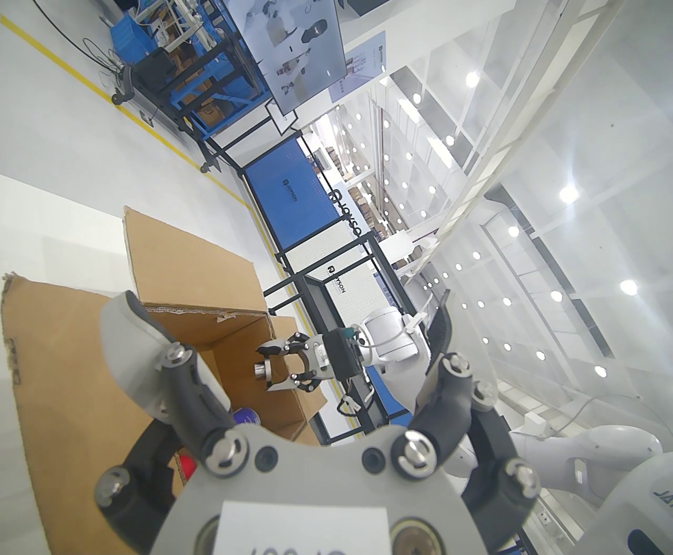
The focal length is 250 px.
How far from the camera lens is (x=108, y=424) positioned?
0.547ft

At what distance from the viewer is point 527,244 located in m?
4.63

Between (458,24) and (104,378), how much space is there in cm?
489.7

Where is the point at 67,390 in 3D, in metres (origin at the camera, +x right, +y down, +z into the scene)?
(-0.162, 0.069, 0.148)

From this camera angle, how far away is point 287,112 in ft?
8.57

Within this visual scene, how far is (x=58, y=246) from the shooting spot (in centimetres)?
34.7

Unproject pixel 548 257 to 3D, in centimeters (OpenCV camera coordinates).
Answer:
(417.8, -45.5, 443.3)

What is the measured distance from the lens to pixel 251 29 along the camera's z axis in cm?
182.2

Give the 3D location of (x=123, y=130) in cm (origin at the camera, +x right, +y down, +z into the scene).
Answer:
(-137.9, -105.3, 165.3)

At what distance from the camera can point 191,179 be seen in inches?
88.87

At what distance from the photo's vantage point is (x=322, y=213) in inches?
131.57

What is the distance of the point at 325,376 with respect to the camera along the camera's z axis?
1.336 ft

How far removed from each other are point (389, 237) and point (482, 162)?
2143 millimetres

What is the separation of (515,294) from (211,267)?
6.42 meters

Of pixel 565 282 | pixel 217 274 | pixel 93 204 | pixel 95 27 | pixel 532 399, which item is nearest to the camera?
pixel 217 274

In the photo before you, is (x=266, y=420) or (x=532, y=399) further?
(x=532, y=399)

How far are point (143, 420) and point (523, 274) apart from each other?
631.0 centimetres

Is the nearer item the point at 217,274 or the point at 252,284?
the point at 217,274

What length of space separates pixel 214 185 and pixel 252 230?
0.65 metres

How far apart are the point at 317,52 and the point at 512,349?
680.8cm

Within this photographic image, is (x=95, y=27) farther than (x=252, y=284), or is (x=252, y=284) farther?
(x=95, y=27)

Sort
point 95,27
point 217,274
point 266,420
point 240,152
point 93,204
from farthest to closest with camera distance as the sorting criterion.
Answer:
point 240,152 > point 95,27 > point 93,204 > point 266,420 > point 217,274

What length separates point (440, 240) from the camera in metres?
5.98
